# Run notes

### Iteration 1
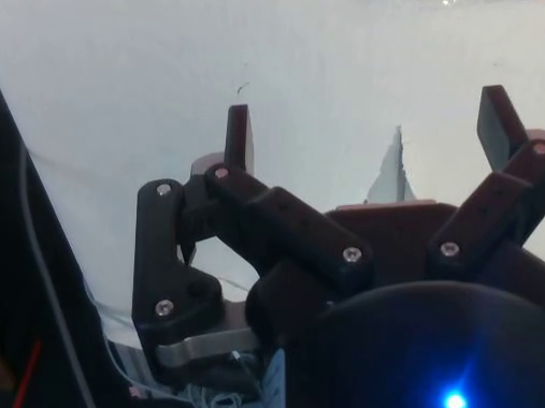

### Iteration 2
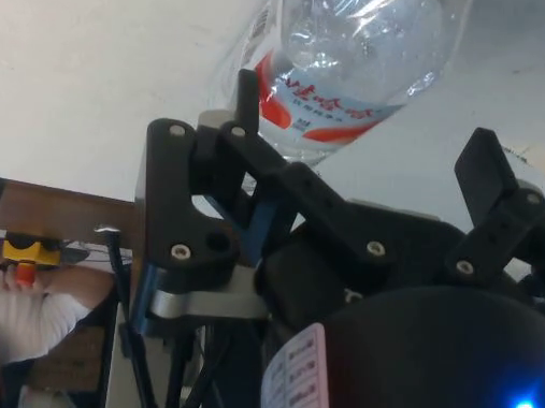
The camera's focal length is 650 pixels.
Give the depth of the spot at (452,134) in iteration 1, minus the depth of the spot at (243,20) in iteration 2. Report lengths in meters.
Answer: 0.324
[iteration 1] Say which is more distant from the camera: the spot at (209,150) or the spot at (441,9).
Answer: spot at (209,150)
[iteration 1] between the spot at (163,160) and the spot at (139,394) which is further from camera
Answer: spot at (139,394)
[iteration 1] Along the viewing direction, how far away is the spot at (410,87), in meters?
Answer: 0.596
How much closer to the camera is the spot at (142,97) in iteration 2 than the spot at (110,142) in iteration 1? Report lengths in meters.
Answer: 0.251
